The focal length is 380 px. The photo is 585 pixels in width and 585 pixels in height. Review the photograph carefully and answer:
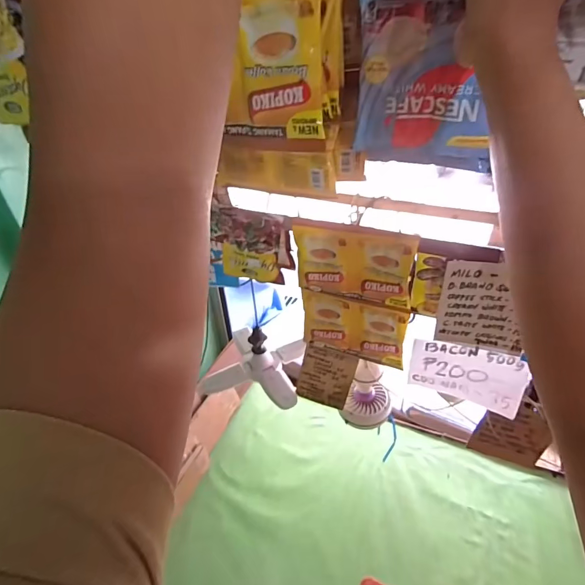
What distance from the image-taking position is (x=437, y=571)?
3.057ft

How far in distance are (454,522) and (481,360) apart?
761 millimetres

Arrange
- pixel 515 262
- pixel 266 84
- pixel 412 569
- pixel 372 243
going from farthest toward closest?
1. pixel 412 569
2. pixel 372 243
3. pixel 266 84
4. pixel 515 262

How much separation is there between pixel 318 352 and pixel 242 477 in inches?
21.41

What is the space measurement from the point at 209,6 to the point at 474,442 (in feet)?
3.075

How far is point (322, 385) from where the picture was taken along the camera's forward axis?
94.1 centimetres

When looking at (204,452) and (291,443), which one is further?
(291,443)

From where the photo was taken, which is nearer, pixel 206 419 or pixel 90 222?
pixel 90 222

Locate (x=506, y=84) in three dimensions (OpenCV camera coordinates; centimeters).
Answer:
(13.1, -12.7, 23.1)

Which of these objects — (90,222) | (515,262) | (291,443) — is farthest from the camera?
(291,443)

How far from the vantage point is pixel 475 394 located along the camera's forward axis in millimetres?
510

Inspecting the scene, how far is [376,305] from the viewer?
530 mm

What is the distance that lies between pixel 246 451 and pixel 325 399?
44.0cm

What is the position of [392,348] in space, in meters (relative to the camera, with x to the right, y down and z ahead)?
(0.147, 0.082, 0.557)

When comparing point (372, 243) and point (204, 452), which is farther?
point (204, 452)

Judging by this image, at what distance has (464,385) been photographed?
20.44 inches

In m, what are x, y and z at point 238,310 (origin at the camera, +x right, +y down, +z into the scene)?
(-0.219, 0.071, 1.555)

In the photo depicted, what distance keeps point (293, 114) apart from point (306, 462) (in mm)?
1136

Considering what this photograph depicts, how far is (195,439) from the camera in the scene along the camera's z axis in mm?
1144

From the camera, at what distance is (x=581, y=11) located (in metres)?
0.294

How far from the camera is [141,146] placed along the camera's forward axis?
5.51 inches

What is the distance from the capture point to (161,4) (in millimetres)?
132

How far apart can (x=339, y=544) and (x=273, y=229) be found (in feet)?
3.028
